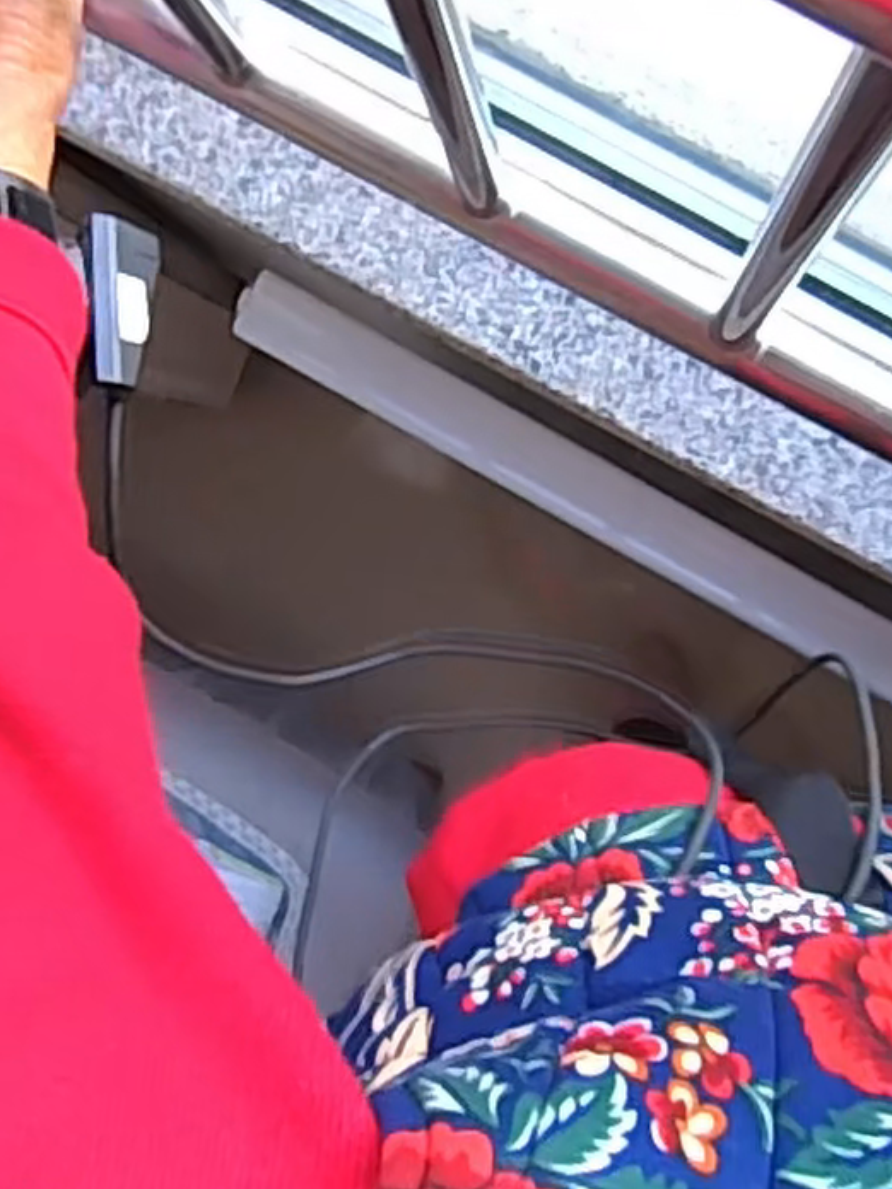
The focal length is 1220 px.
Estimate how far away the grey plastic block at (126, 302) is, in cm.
46.0
